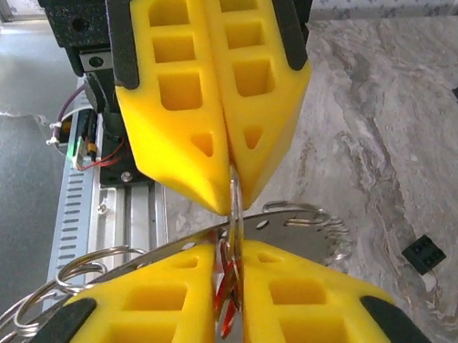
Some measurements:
### How far should the jaws open to grab the tiny black cube?
Approximately 3.4cm.

